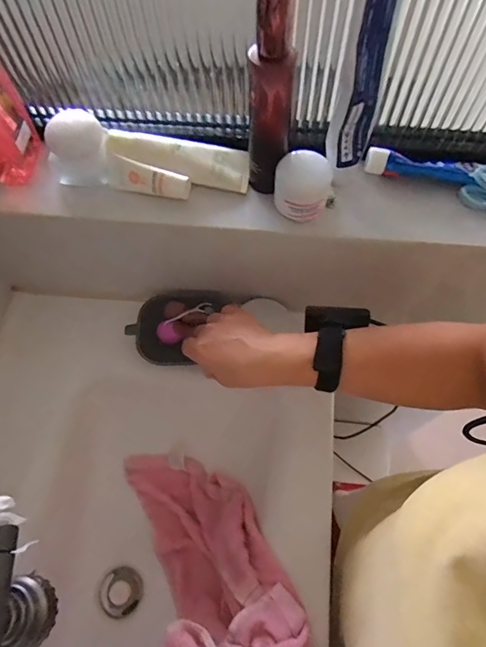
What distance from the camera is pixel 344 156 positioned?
0.442 meters

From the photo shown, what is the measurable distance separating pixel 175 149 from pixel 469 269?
350 mm

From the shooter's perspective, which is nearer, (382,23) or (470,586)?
(470,586)

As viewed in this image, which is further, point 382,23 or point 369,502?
point 369,502

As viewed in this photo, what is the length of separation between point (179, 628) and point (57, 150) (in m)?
0.495

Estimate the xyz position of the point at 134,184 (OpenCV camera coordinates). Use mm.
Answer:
(-119, -150, 457)

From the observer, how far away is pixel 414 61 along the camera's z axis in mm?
448

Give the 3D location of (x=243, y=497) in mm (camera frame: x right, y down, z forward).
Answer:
(0, 223, 491)

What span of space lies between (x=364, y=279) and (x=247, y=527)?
0.330 metres

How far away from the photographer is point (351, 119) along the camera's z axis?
41.5 centimetres

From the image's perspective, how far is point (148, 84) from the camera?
1679mm

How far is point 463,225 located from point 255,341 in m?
0.274

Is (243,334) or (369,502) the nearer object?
(243,334)

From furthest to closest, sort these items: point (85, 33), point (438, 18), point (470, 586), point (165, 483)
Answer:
point (85, 33), point (165, 483), point (438, 18), point (470, 586)

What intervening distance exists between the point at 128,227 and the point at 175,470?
0.330 meters

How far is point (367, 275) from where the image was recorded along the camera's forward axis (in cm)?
48.4

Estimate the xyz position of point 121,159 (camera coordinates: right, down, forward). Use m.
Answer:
(-0.130, -0.173, 0.452)

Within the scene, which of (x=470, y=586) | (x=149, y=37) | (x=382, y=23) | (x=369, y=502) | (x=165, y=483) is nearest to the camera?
(x=470, y=586)

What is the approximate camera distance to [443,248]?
1.435 ft

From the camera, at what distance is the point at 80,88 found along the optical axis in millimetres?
1150

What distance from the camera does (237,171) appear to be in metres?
0.464

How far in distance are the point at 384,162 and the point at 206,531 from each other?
49.4cm

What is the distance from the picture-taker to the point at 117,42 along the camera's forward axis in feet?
4.557
